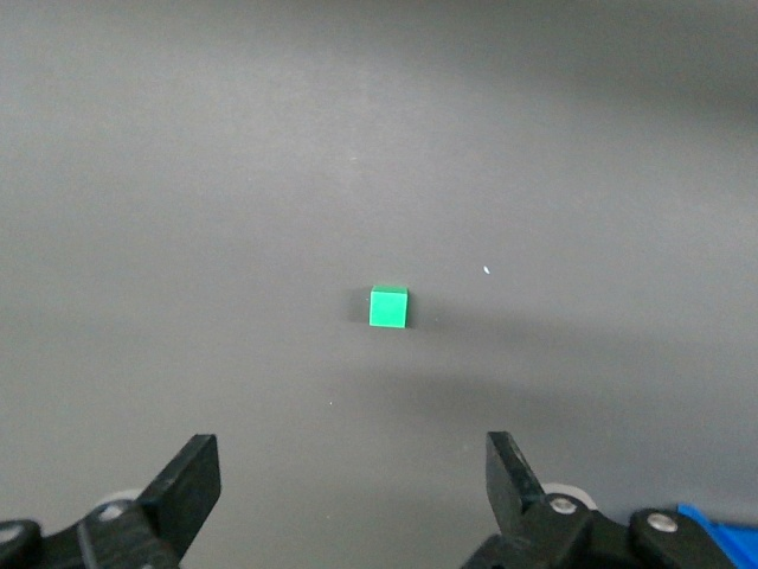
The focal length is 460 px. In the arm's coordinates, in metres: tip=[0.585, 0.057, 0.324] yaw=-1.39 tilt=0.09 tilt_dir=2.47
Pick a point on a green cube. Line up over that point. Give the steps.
Green cube: pixel (387, 313)
Spot straight below the gripper: (392, 307)
Gap right in the image: about -0.005 m
Gap up in the image: about -0.006 m
Image right, in the arm's axes = (cos(yaw), sin(yaw)) = (cos(-1.39), sin(-1.39)) = (0.180, -0.984)
Image up, in the arm's axes = (-sin(yaw), cos(yaw)) = (0.984, 0.180)
Move = gap right * image right + gap up * image up = -0.005 * (0.180, -0.984) + (-0.006) * (0.984, 0.180) = (-0.007, 0.004) m
Goal = tip + move = (0.585, 0.057) + (-0.007, 0.004) = (0.578, 0.061) m
Distance to move = sqrt((-0.007)^2 + 0.004^2) = 0.008 m
Lined up already (within 0.02 m)? 0.008 < 0.02, so yes
